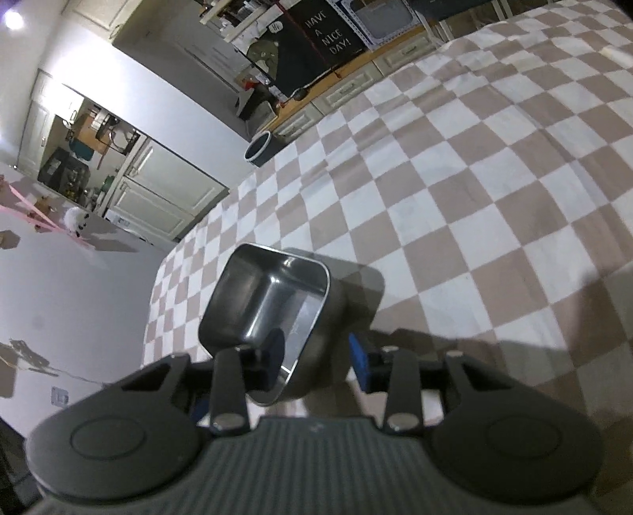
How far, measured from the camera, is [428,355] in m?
0.19

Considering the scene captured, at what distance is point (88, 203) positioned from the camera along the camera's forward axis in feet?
7.95

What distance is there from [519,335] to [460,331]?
43mm

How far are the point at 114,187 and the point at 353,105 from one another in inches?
97.33

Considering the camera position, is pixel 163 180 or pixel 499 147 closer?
pixel 499 147

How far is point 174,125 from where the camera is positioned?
5.478 ft

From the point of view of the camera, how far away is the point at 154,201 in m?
2.23

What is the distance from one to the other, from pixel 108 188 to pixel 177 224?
0.85m

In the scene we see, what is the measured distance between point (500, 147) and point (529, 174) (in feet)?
0.13

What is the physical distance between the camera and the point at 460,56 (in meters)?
0.27

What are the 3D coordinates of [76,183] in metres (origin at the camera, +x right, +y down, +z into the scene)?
(-2.569, -0.909, 2.260)

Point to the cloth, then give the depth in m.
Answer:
(475, 178), 0.217 m

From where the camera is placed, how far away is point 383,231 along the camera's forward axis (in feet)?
0.85

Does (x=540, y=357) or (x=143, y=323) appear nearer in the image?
(x=540, y=357)

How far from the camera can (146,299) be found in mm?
957

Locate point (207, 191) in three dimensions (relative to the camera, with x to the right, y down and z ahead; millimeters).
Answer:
(-901, -631, 2260)

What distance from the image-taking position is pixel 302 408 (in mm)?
234

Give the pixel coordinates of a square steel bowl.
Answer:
(261, 301)

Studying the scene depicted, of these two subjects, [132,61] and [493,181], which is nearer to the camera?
[493,181]
